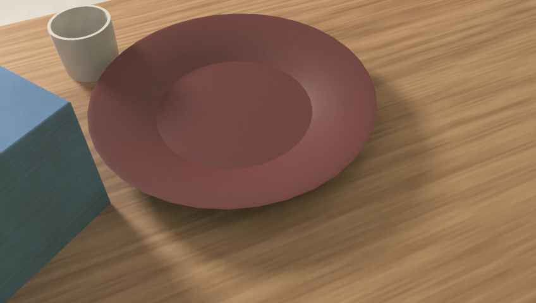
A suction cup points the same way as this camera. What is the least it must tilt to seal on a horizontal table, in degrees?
42 deg
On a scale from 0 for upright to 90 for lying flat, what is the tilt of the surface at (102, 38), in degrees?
1 deg
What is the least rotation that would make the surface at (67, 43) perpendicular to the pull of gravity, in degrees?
90 deg
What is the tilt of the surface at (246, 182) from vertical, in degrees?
71 deg
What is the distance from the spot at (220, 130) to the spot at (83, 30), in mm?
128 millimetres
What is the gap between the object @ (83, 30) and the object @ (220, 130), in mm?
7 millimetres
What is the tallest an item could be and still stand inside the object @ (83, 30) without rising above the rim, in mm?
30 millimetres
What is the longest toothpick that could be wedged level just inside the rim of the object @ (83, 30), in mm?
35 millimetres
